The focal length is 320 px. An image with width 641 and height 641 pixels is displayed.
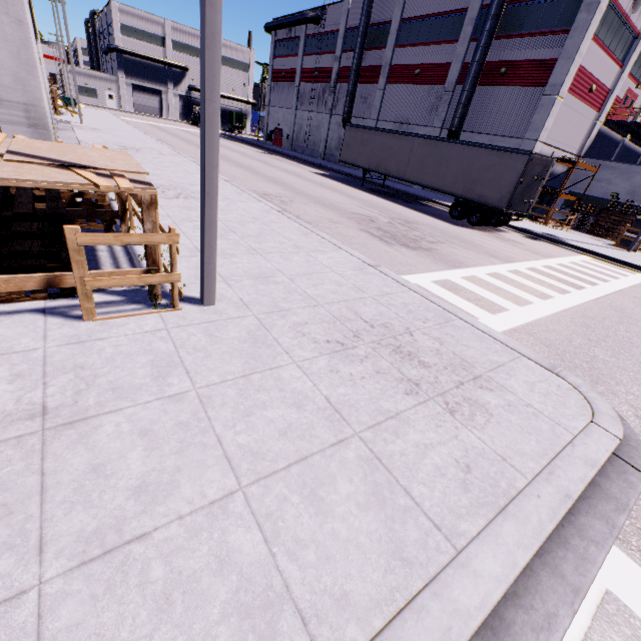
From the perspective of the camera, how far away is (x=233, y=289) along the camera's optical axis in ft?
18.2

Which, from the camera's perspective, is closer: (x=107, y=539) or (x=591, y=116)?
(x=107, y=539)

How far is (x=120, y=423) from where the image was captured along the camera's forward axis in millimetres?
2908

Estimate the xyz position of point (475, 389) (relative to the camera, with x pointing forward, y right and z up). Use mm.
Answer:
(4348, 2099, -931)

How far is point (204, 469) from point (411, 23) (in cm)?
3807

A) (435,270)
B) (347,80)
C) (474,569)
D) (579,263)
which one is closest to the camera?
(474,569)

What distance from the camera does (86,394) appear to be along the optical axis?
311cm

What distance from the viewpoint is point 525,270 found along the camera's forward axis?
37.8 feet

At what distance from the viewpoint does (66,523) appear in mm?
2172

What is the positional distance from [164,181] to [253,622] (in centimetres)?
1352

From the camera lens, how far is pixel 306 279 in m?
6.52

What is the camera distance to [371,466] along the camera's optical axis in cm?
300

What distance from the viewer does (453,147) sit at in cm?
1853

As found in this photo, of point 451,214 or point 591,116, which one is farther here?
point 591,116

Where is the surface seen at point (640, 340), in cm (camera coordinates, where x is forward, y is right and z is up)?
(777, 775, -47)

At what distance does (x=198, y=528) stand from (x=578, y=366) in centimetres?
687

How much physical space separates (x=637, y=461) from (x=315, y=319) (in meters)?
4.55

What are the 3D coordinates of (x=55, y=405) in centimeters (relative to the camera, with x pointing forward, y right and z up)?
(295, -243, -78)

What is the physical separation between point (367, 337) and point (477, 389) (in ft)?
5.54

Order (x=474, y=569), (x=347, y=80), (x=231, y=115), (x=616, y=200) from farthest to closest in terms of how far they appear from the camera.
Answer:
(x=231, y=115) > (x=347, y=80) > (x=616, y=200) > (x=474, y=569)

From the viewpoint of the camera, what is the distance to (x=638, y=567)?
115 inches

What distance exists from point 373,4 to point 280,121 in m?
20.1

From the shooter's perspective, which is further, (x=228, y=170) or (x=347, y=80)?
(x=347, y=80)
